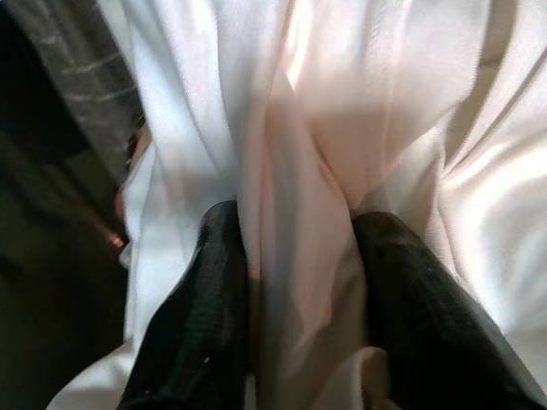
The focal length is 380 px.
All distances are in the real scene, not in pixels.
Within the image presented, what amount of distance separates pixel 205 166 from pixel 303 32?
41mm

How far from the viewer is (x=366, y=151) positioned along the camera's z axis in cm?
8.5

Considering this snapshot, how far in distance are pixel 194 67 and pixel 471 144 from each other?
0.067m

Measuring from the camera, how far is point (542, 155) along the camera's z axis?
0.300 feet

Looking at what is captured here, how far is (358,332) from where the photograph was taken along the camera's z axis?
0.222 feet

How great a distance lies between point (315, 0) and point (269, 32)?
0.041 ft

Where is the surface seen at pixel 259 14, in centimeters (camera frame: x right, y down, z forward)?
(-0.3, -3.8, 7.7)

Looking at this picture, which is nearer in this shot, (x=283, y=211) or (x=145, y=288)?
(x=283, y=211)

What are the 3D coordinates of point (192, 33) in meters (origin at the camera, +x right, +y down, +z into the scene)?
(-0.018, -0.039, 0.086)

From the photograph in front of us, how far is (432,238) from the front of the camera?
3.39 inches

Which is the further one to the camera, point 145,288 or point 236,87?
point 145,288

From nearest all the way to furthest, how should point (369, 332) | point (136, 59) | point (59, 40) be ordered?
point (369, 332) < point (136, 59) < point (59, 40)

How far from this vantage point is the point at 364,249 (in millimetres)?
78

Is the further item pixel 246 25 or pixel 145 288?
pixel 145 288

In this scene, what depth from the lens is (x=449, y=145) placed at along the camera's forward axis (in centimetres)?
8.8

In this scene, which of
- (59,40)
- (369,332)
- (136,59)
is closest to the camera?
(369,332)

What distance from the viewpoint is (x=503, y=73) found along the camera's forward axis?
0.082m

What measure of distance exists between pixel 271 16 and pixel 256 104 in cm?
1.8

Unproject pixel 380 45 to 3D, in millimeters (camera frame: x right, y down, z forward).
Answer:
(22, -33, 79)

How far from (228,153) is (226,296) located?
4.0cm

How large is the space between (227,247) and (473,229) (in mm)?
61

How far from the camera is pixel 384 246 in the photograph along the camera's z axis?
0.074 m

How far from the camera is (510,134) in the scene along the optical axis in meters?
0.089
